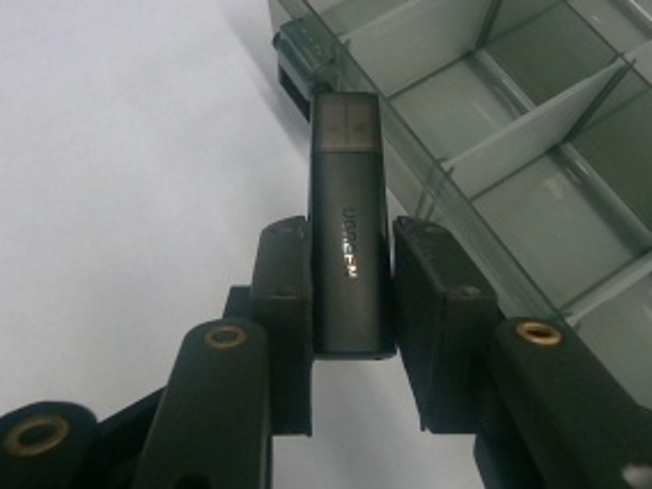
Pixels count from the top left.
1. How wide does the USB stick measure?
Somewhere near 1.4 cm.
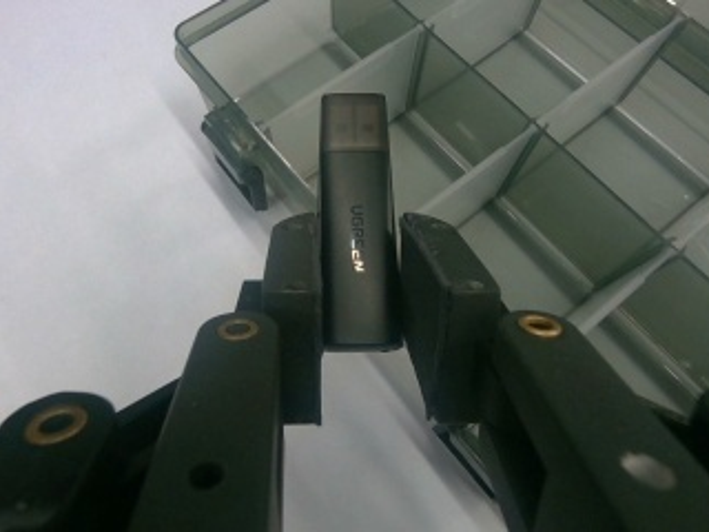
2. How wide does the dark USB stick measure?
Somewhere near 1.5 cm.
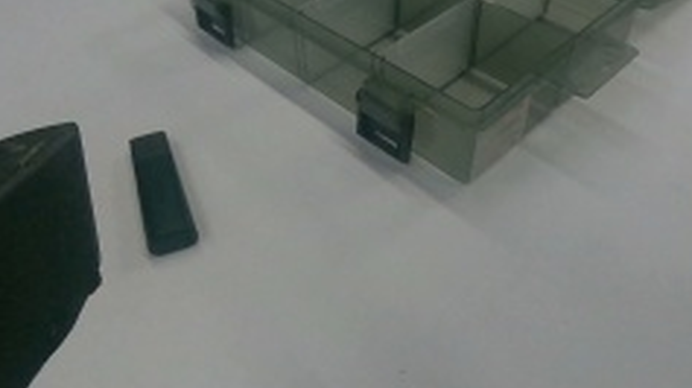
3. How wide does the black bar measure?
Somewhere near 1.7 cm.
